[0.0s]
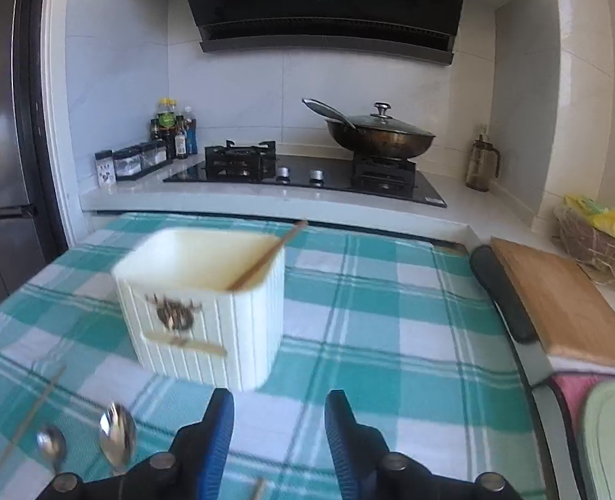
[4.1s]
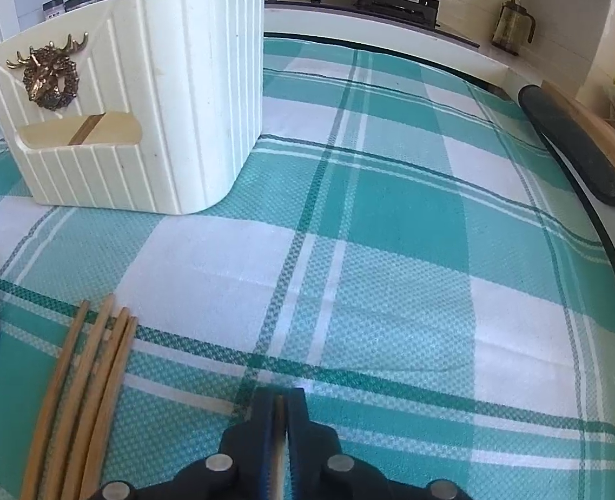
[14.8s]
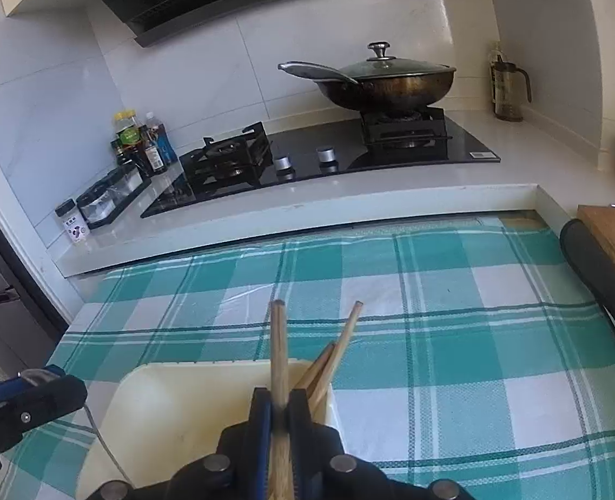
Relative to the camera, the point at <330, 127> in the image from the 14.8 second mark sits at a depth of 90 centimeters.
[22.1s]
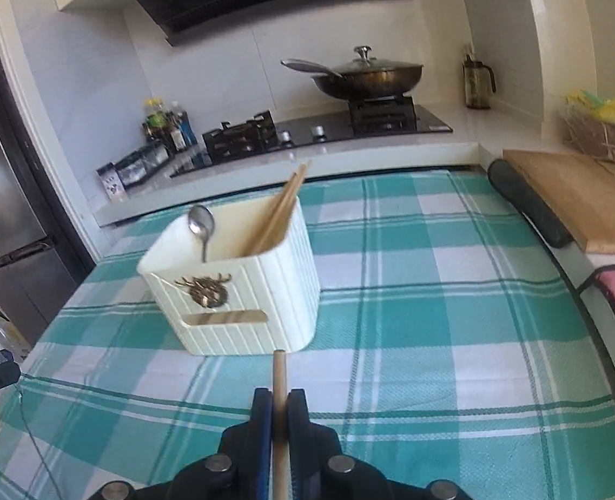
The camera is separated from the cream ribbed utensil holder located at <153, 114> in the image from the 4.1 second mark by 13 centimeters.
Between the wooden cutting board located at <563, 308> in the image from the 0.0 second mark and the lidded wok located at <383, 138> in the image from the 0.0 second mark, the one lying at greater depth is the lidded wok.
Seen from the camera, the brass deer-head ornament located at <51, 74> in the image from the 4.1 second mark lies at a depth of 11 centimeters.
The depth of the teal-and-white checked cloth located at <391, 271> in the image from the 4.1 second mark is 17 centimeters.
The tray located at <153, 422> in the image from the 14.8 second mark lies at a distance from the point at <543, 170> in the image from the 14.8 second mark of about 68 centimeters.
